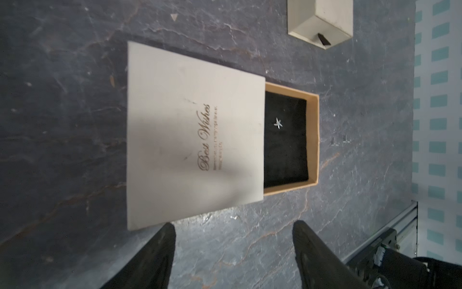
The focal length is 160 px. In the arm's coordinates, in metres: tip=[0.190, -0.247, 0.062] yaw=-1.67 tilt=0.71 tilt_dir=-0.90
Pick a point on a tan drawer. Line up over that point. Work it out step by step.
Tan drawer: pixel (314, 140)
Spot straight below the gripper: (201, 203)
Gap right in the picture ≈ 0.135 m
Gap up in the picture ≈ 0.051 m
Picture right, in the arm's axes = (cos(yaw), sin(yaw)) = (cos(-1.67), sin(-1.67)) = (-0.099, -0.995)
Picture up, in the arm's axes = (-sin(yaw), cos(yaw)) = (0.995, -0.099)
Move = gap right * picture right + gap up * picture up = 0.135 * (-0.099, -0.995) + 0.051 * (0.995, -0.099) = (0.037, -0.139) m
New position = tip + move = (0.190, -0.247) + (0.037, -0.139) = (0.227, -0.386) m
Length of the move = sqrt(0.037^2 + (-0.139)^2) = 0.144 m
Already lined up (within 0.02 m)? 0.144 >= 0.02, so no
